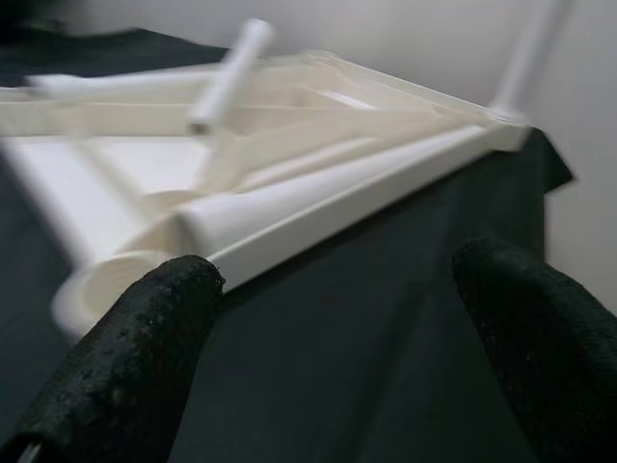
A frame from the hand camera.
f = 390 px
> Give me the range from the camera to point (388, 311).
25.5cm
> Depth reading at point (132, 127)?
39.8cm
> Which sits closer to the camera, point (140, 324) or point (307, 72), in this frame?
Point (140, 324)
> How far off is point (370, 89) from whoever took this picture?
57.9cm
> Please tell me the depth of point (19, 174) as seen from the camera.
32.1cm
